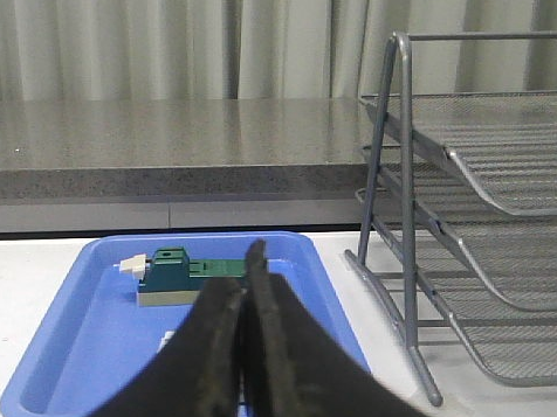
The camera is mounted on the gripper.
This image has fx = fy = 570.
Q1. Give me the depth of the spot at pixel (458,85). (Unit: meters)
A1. Approx. 1.308 meters.

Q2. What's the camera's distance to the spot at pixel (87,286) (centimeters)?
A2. Approx. 58.1 centimeters.

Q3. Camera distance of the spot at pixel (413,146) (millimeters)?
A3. Approx. 485 millimeters.

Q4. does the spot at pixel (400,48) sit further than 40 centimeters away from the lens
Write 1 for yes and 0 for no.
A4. 1

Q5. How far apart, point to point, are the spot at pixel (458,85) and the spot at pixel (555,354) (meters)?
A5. Approx. 0.917 meters.

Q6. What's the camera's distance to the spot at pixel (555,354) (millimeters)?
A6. Approx. 499 millimeters.

